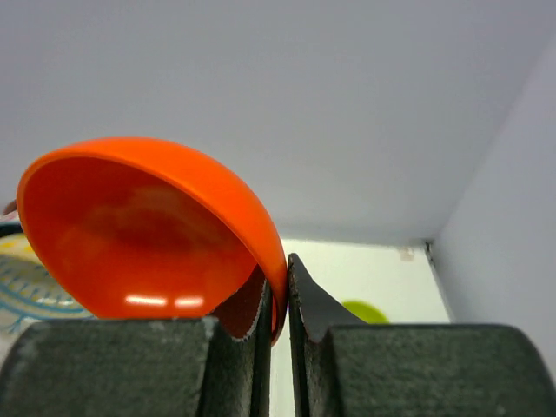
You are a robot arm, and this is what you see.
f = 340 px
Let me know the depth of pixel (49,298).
31.4 centimeters
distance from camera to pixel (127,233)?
17.6 centimeters
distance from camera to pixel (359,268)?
69.3 centimeters
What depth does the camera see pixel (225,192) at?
11.5 centimeters
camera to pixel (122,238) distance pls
17.5 centimeters
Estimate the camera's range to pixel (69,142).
60.4 centimeters
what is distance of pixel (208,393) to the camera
3.5 centimeters
